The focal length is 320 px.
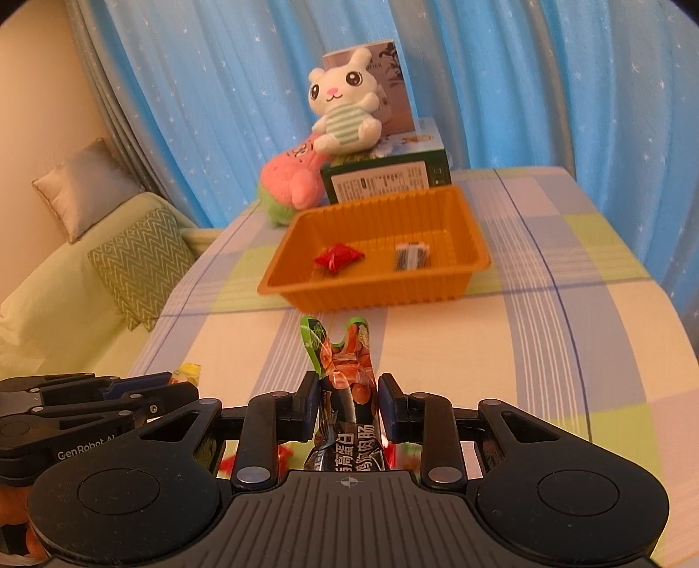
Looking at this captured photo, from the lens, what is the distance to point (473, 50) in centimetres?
53.2

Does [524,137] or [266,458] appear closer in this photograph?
[266,458]

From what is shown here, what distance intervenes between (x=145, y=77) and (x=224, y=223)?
0.778 metres

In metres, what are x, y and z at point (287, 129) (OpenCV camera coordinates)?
(-0.177, -0.500, 0.844)

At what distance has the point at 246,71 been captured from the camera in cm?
73.3

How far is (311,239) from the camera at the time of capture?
530 mm

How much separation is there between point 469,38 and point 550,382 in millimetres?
706

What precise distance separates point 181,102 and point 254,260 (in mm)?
912

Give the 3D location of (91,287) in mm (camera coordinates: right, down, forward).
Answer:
(-1033, -58, 1019)

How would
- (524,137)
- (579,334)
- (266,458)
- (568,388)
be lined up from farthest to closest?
(524,137), (579,334), (568,388), (266,458)

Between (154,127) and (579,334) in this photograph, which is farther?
(154,127)

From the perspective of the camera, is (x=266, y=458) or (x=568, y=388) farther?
(x=568, y=388)

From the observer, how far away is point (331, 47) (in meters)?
0.630

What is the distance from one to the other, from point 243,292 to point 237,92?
2.414 ft

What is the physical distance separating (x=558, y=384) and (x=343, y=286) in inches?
10.11

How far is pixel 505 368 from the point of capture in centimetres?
30.0

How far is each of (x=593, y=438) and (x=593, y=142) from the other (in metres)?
0.682

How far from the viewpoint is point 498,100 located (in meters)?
0.613

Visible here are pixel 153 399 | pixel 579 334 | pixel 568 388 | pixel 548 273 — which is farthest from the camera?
pixel 548 273

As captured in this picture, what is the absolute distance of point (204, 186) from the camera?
1.255 m

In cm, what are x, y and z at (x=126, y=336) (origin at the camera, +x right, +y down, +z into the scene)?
(-92.5, 14.4, 113.5)

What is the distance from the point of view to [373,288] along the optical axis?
14.69 inches

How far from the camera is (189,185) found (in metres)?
1.273
